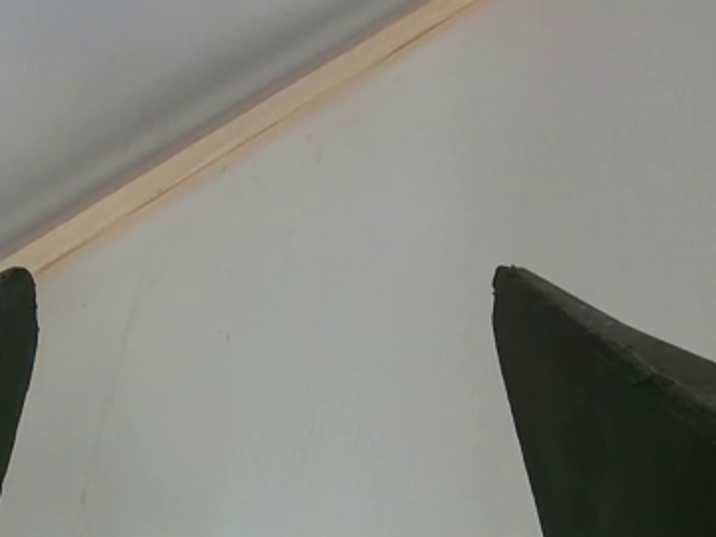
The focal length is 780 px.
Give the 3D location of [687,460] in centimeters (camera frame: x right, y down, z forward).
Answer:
(3.4, 2.0, 8.7)

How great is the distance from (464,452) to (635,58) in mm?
238

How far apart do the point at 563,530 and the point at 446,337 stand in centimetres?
27.5

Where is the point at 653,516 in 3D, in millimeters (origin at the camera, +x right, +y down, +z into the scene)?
(33, 28, 95)

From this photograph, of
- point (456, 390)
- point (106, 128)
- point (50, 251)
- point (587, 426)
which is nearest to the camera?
point (587, 426)

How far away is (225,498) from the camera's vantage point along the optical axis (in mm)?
362

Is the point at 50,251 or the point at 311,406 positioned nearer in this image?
the point at 50,251

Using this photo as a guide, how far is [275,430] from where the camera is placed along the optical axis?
1.218 feet

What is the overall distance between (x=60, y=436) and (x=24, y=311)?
0.757 ft

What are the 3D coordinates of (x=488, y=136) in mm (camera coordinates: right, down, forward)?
(68, -71, 416)

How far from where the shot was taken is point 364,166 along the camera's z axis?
0.397 meters

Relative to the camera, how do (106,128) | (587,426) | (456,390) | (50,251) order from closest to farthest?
(587,426) → (50,251) → (106,128) → (456,390)

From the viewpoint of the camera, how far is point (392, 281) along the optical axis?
39.4cm

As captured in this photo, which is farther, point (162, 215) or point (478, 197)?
point (478, 197)

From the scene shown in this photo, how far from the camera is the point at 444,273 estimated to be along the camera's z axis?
1.316 feet

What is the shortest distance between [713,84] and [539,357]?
387mm

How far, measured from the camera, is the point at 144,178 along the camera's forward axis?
13.32 inches

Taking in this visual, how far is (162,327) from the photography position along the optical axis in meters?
0.362

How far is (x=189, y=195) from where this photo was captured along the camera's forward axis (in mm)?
373

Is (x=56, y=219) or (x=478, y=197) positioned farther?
(x=478, y=197)

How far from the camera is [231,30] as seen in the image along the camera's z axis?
387 millimetres

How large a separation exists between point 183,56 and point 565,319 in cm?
30.8

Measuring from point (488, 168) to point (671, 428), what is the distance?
0.334 meters
